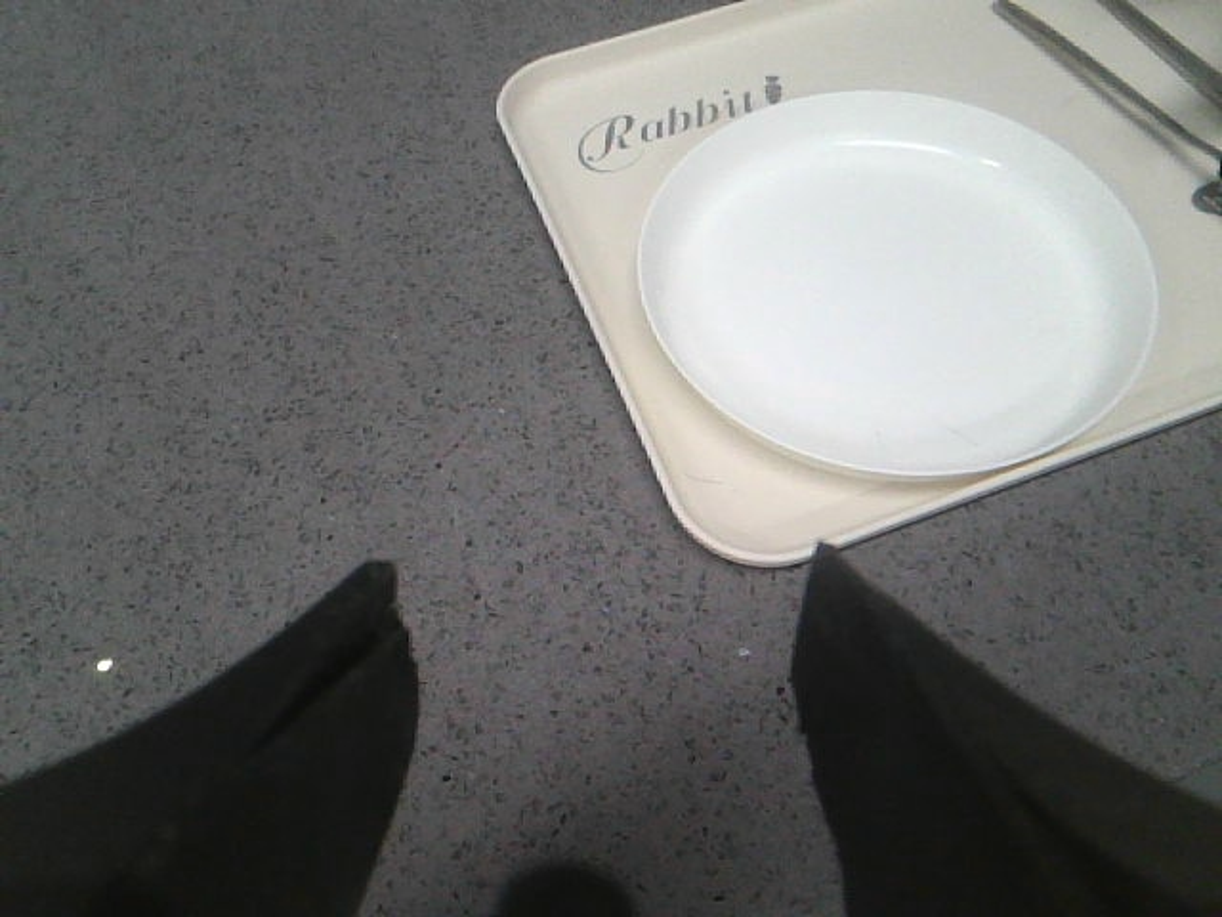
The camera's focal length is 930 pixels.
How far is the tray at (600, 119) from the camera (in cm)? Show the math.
Actual size ≈ 25.4 cm
Opposite edges: (597, 337), (1156, 132)
Apparent size = sqrt((1156 - 597)^2 + (337 - 132)^2) = 595 px
Distance from the camera = focal length * actual size / apparent size = 930 * 25.4 / 595 = 39.7 cm
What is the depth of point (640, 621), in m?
0.296
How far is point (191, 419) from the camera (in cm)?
34.8
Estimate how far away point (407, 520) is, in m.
0.320
